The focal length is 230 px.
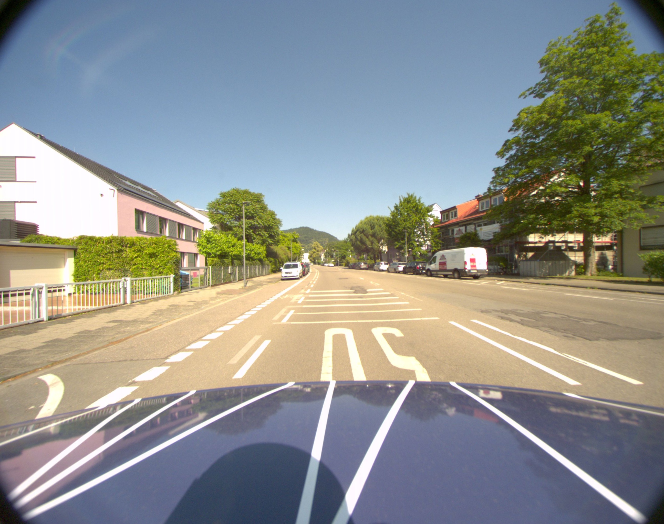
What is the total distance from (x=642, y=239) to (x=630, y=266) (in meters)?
1.95

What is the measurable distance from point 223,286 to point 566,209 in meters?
23.9

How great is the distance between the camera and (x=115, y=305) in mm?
8615

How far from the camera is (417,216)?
34.4m

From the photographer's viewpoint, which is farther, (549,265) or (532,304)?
(549,265)

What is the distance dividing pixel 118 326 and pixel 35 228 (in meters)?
14.8

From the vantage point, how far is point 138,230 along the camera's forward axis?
17.7m

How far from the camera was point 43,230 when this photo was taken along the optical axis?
1503 cm

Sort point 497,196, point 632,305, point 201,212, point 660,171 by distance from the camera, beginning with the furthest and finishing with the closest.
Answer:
point 201,212, point 497,196, point 660,171, point 632,305

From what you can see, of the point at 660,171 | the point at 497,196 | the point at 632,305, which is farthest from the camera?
the point at 497,196

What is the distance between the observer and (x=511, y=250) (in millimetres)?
25582

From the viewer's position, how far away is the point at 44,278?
34.8 ft

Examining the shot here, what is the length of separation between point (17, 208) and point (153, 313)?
16.2 metres

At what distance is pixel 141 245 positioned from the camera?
38.2ft

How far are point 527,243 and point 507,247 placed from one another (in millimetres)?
1823

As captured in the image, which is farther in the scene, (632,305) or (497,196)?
(497,196)

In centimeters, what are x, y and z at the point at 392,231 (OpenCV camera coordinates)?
(989, -558, 3876)

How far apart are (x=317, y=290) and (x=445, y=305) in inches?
291

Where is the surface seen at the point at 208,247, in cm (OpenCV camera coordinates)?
(-868, -117, 1621)

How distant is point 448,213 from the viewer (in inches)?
1436

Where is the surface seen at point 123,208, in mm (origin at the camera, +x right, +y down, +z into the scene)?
(-14466, -3891, 16094)

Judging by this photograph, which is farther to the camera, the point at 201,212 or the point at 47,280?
the point at 201,212

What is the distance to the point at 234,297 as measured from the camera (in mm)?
12378
